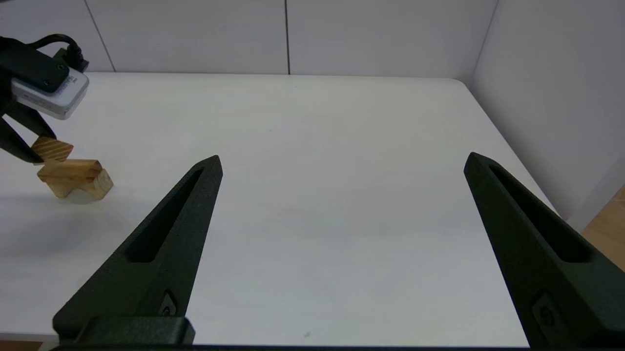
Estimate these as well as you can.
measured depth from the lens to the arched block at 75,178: 0.38 meters
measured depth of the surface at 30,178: 0.44 meters
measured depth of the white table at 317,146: 0.49 meters
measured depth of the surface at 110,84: 0.66 meters
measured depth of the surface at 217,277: 0.32 meters
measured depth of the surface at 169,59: 0.66 meters
